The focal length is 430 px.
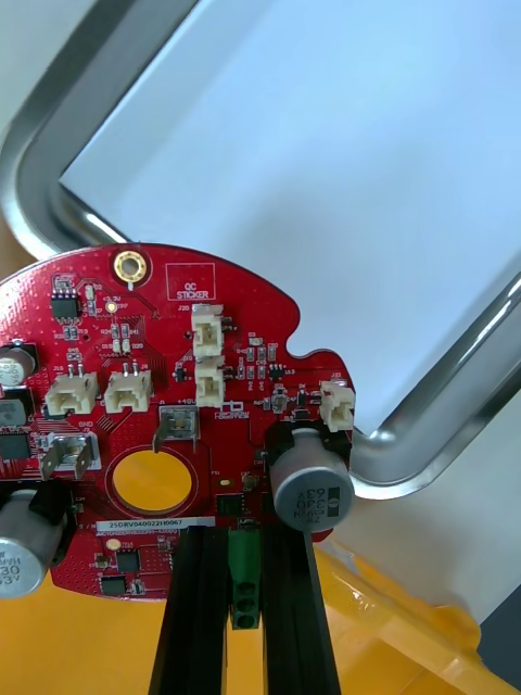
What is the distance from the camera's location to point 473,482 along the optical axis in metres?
0.260

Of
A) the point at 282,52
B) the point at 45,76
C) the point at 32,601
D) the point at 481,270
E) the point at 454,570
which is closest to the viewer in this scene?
the point at 45,76

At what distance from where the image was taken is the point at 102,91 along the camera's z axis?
0.187 meters

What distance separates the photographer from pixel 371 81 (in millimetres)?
205

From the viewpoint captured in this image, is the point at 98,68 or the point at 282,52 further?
the point at 282,52

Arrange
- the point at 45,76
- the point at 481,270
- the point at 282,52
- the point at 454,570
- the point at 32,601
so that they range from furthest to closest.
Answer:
the point at 454,570 > the point at 32,601 > the point at 481,270 > the point at 282,52 > the point at 45,76

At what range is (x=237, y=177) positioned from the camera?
210 millimetres

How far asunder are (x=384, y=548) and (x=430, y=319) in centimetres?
14.8

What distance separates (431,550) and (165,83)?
0.307m

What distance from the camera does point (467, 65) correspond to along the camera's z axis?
20.7 centimetres

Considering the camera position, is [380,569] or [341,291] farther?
[380,569]

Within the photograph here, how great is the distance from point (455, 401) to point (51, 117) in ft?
0.768

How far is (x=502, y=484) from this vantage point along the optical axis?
262 mm

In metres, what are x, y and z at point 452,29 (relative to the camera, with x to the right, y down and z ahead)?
(0.097, -0.148, 0.203)

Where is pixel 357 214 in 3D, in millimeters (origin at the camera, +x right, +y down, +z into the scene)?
(55, -63, 218)

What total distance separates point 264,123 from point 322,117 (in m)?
0.029

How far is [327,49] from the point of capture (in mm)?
201

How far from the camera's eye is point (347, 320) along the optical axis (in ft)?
0.753

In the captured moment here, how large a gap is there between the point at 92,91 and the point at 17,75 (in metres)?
0.047

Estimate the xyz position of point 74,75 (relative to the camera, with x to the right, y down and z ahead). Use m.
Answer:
(-0.071, -0.106, 0.171)

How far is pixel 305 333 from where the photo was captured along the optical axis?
0.752ft

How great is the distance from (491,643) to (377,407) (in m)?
0.196
